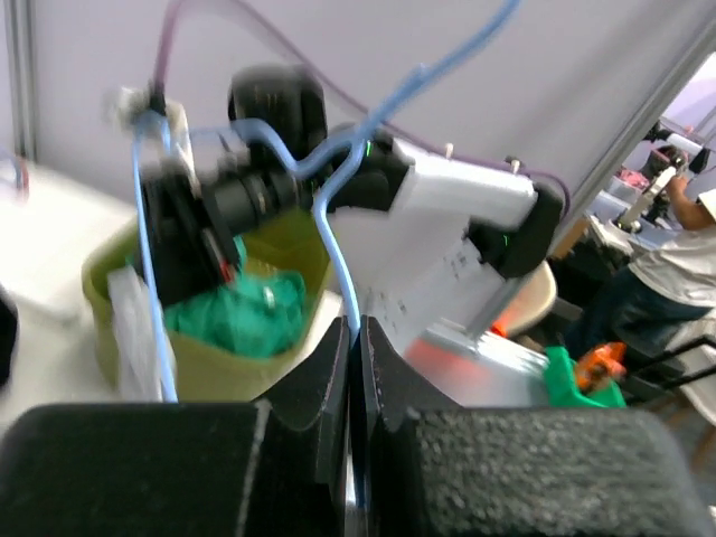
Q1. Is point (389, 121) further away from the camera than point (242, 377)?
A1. Yes

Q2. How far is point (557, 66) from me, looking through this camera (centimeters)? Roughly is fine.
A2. The camera is 68 cm from point (557, 66).

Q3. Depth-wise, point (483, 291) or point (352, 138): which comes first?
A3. point (352, 138)

